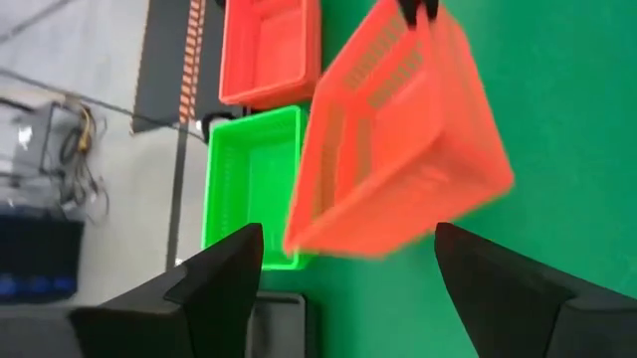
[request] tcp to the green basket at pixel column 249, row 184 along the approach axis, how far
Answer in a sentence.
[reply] Looking down the gripper's axis, the fingertips are behind the green basket at pixel column 249, row 184 by 26.2 centimeters.
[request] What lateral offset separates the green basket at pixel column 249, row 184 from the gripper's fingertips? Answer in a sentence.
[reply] Taken left-right from the claw, the green basket at pixel column 249, row 184 is located 9.6 centimeters left.
